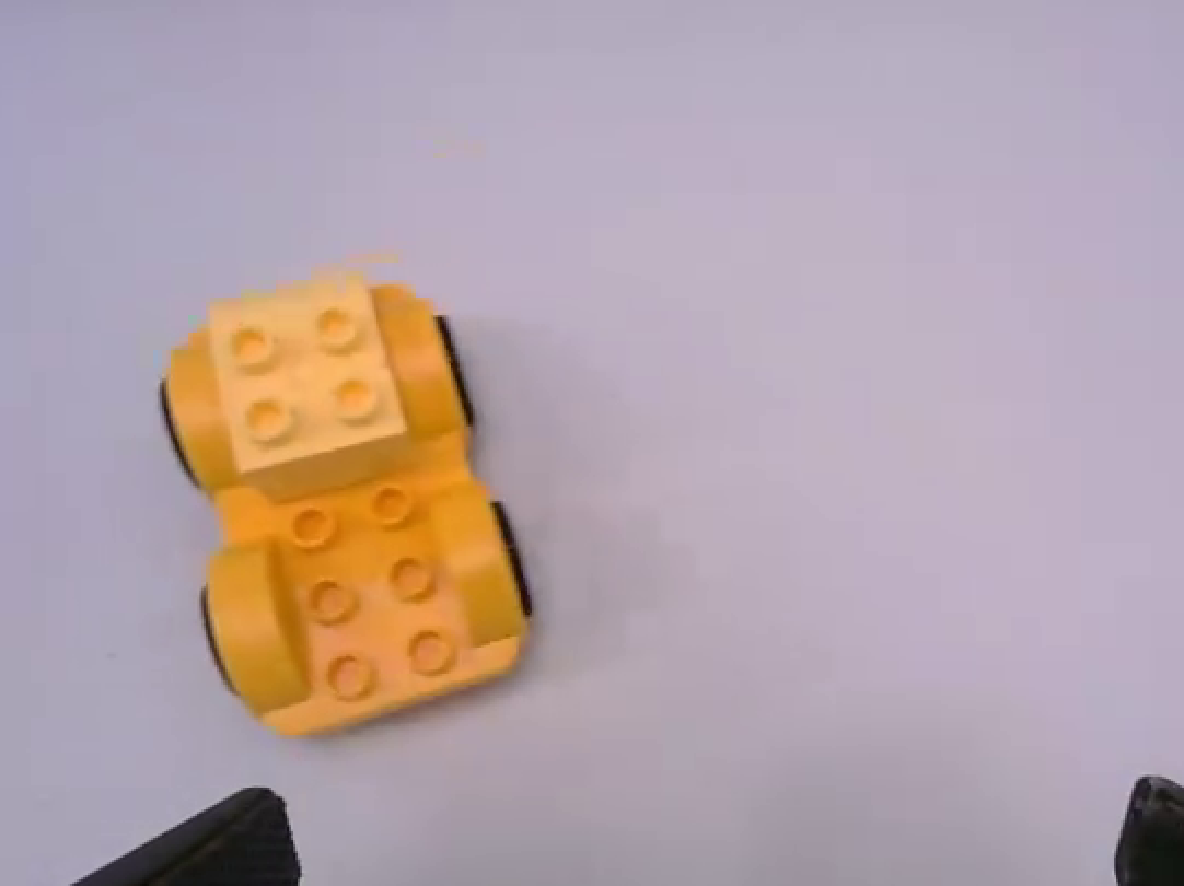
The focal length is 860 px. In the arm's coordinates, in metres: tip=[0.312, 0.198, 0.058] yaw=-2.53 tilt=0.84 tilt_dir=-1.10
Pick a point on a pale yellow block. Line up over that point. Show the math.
Pale yellow block: at (309, 388)
Where the gripper would land: (636, 844)
Offset right in the image: about -0.068 m
Offset up in the image: about 0.082 m
Image right, in the arm's axes = (cos(yaw), sin(yaw)) = (cos(-2.53), sin(-2.53)) = (-0.819, -0.574)
Image up, in the arm's axes = (-sin(yaw), cos(yaw)) = (0.574, -0.819)
Move = offset right * image right + offset up * image up = -0.068 * (-0.819, -0.574) + 0.082 * (0.574, -0.819) = (0.103, -0.028) m
Goal = tip + move = (0.312, 0.198) + (0.103, -0.028) = (0.415, 0.170) m
Length of the move = sqrt(0.103^2 + (-0.028)^2) = 0.107 m
Lined up before the move (within 0.02 m)? 0.107 >= 0.02, so no
